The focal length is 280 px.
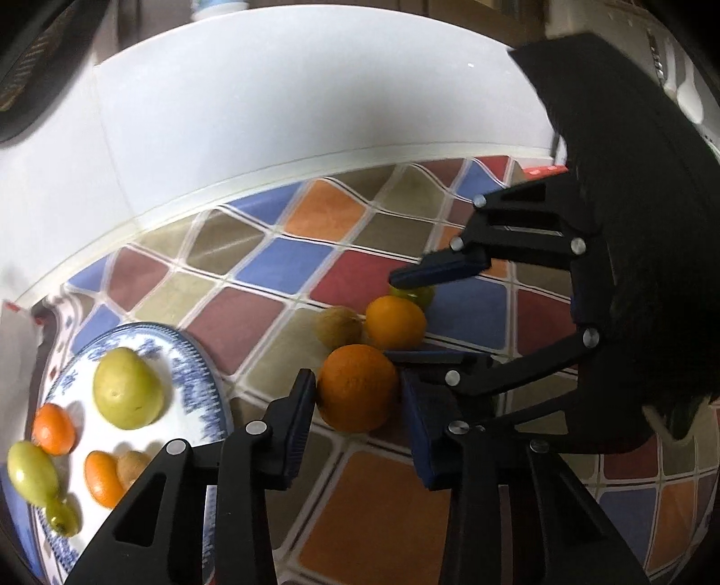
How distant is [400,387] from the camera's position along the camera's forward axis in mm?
121

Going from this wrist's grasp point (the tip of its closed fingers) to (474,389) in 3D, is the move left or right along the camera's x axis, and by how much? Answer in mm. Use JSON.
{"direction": "right", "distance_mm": 49}

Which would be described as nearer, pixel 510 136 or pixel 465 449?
pixel 465 449

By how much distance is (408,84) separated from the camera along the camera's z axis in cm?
24.9

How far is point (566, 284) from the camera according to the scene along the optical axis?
8.01 inches

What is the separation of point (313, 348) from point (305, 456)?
68 mm

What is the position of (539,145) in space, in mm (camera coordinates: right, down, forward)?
(368, -325, 397)

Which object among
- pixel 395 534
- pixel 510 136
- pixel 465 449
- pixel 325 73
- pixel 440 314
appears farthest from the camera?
pixel 510 136

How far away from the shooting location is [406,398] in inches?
4.15

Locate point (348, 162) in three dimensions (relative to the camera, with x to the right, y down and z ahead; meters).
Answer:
(-0.009, -0.164, 0.285)

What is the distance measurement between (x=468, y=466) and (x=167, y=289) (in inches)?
10.68

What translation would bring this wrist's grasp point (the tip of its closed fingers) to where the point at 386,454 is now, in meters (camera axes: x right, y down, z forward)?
(0.015, 0.039, -0.008)

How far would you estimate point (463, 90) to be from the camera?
0.28 m

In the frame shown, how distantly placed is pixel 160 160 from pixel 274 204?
0.13 m

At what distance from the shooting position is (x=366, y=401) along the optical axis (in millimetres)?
111

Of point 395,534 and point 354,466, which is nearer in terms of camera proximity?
point 395,534

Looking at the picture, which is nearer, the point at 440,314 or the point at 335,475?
the point at 335,475

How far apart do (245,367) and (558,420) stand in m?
0.20

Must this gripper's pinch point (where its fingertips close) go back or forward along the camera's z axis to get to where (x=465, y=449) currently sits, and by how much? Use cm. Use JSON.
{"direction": "back", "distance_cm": 6.4}

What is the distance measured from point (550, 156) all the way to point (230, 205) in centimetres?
61.0

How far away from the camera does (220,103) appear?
18.9cm

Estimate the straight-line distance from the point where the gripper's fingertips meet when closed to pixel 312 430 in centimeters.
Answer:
3.8

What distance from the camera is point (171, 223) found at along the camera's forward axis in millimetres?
224

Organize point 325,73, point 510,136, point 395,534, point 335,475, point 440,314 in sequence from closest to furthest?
point 395,534, point 335,475, point 440,314, point 325,73, point 510,136

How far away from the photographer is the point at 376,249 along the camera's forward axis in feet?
0.80

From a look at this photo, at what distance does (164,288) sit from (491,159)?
0.46 m

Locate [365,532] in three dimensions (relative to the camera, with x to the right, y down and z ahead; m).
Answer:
(0.004, 0.102, 0.095)
